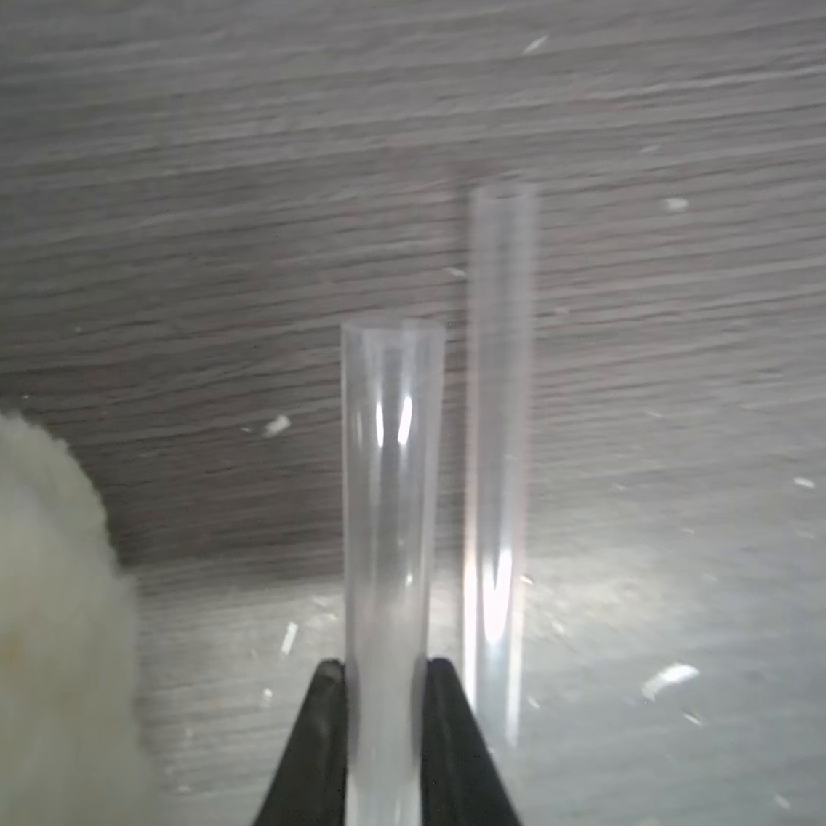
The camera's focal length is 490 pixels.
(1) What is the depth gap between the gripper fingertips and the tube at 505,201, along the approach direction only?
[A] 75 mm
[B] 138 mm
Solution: [A]
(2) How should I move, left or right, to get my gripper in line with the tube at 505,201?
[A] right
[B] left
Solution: [A]
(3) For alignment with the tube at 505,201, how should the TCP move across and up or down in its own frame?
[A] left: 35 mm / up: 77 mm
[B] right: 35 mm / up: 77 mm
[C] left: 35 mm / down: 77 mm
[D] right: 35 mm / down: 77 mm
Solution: [B]
